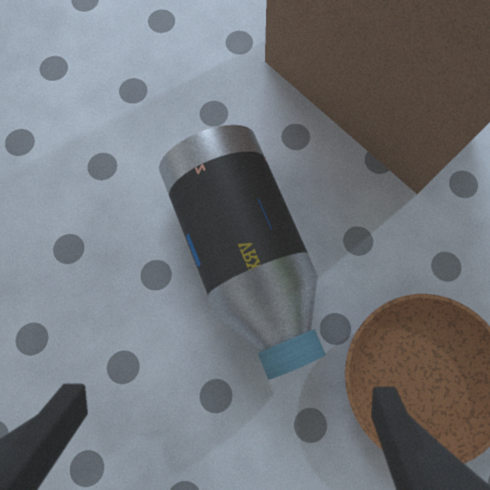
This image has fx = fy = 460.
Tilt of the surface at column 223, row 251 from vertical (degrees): 63
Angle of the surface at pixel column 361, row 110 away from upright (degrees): 0
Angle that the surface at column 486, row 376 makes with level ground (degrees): 47
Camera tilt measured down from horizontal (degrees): 77
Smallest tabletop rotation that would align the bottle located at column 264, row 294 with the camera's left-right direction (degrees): 68
